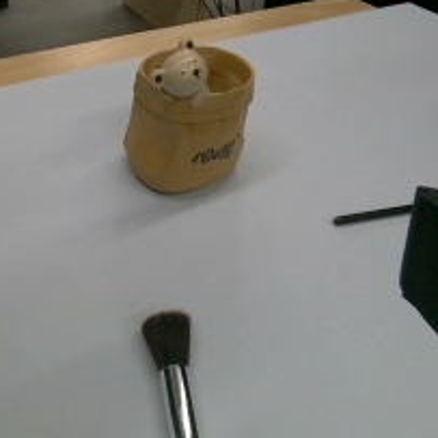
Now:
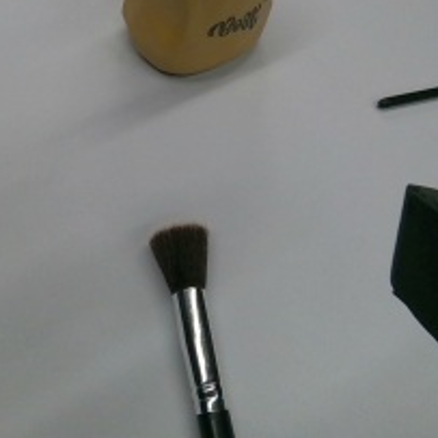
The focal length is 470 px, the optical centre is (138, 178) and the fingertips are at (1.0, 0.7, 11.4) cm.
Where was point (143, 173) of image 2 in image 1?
[136, 270]
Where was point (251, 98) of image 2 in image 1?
[229, 213]
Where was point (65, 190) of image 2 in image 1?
[69, 282]
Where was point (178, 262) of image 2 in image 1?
[164, 343]
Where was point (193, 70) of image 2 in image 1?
[181, 189]
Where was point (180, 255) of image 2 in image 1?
[166, 337]
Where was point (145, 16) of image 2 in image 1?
[142, 146]
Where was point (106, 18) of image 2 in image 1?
[109, 147]
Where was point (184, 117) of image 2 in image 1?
[173, 227]
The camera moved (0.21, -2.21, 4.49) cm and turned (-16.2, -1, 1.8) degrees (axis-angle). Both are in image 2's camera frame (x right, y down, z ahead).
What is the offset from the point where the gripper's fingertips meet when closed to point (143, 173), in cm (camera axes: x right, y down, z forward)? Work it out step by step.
Match in image 1: (136, 270)
Lens distortion: small
With the camera's turn undone = (136, 270) rotated by (16.2, 1, -1.8) degrees = (145, 136)
Parallax in y = 136 - 173 = -37 px
Pixels from centre = 136 - 178 = -42 px
Depth = (focal length * move down - pixels from centre * move ahead) / parallax = (470 * (-2.21) - (-42) * 4.49) / (-37) = (-1038.7 - (-188.58)) / (-37) = -850.12 / (-37) = 23.0 cm
Right of the camera = (x - centre x) * depth / focal length = (143 - 138) * 23.0 / 470 = 0.2 cm
Down from the camera = (y - centre y) * depth / focal length = (173 - 178) * 23.0 / 470 = -0.2 cm
Offset = (right, down, depth) - fingertips = (0.2, -0.2, 23.0) - (1.0, 0.7, 11.4) = (-0.8, -0.9, 11.6) cm
If I closed now, would that point be between the fingertips? no
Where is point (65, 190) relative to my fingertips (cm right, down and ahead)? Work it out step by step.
Match in image 1: (69, 282)
Lens distortion: small
With the camera's turn undone = (69, 282) rotated by (16.2, 1, -1.8) degrees = (80, 149)
Parallax in y = 149 - 190 = -41 px
Pixels from centre = 149 - 178 = -29 px
Depth = (focal length * move down - pixels from centre * move ahead) / parallax = (470 * (-2.21) - (-29) * 4.49) / (-41) = (-1038.7 - (-130.21)) / (-41) = -908.49 / (-41) = 22.2 cm
Right of the camera = (x - centre x) * depth / focal length = (65 - 138) * 22.2 / 470 = -3.4 cm
Down from the camera = (y - centre y) * depth / focal length = (190 - 178) * 22.2 / 470 = 0.6 cm
Offset = (right, down, depth) - fingertips = (-3.4, 0.6, 22.2) - (1.0, 0.7, 11.4) = (-4.4, -0.1, 10.8) cm
If I closed now, would that point be between the fingertips? no
